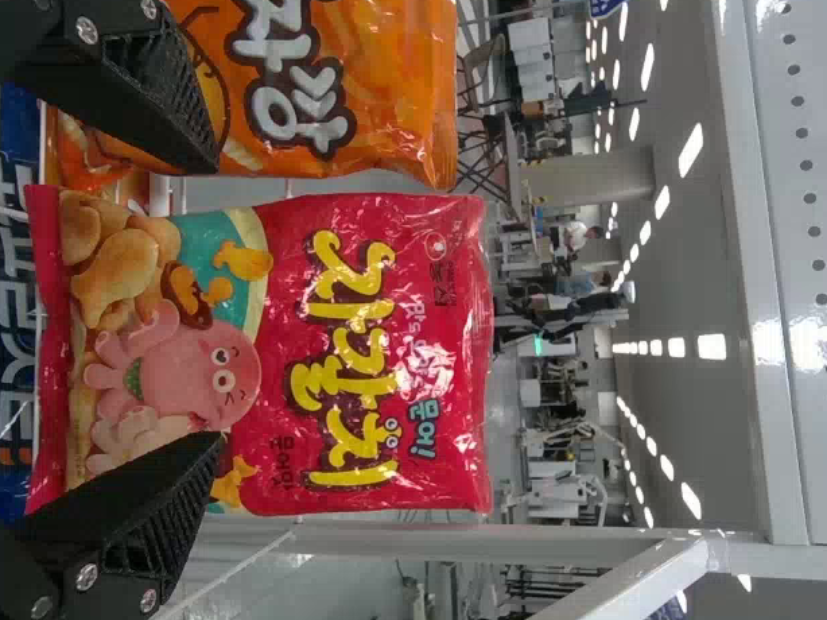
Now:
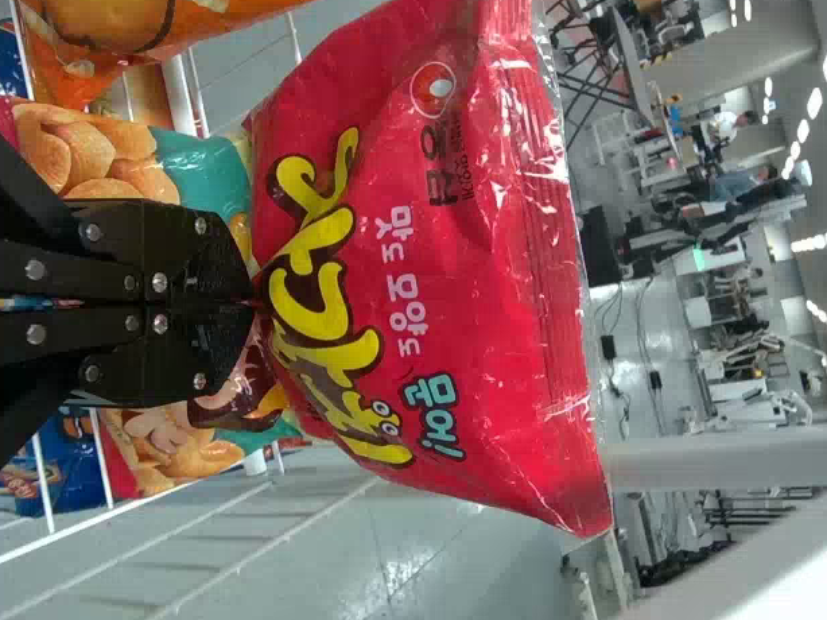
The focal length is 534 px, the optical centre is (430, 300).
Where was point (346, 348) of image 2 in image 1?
moved
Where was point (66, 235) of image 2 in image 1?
moved
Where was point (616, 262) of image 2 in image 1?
hidden
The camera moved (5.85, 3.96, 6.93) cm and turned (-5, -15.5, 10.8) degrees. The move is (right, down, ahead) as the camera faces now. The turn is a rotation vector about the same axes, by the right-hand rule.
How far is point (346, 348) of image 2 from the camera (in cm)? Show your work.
Same point in image 1: it moved, so can't triangulate
Depth ≈ 16.0 cm
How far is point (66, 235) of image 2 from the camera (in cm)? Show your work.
Same point in image 1: it moved, so can't triangulate
Depth ≈ 10.8 cm
